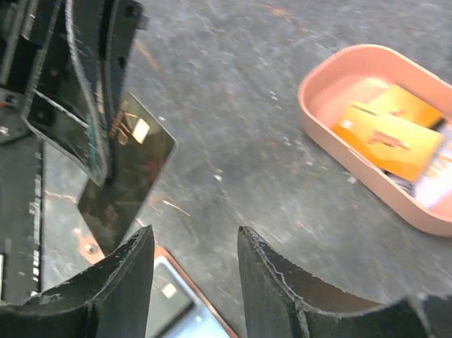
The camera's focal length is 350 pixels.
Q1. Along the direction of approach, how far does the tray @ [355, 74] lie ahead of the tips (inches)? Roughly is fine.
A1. Along the tool axis, the tray @ [355, 74] sits beyond the tool tip by 9 in.

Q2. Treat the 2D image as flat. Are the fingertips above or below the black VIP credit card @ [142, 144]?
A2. In the 2D image, the fingertips are below the black VIP credit card @ [142, 144].

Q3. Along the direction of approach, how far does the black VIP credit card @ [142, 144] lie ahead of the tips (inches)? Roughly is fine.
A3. Along the tool axis, the black VIP credit card @ [142, 144] sits beyond the tool tip by 2 in.

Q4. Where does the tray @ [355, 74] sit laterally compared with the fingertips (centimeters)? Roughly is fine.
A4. The arm's lateral step to align the jaws with the tray @ [355, 74] is 16 cm to the right.

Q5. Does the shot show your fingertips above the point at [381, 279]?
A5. Yes.

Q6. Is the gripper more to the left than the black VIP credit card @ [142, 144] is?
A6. No

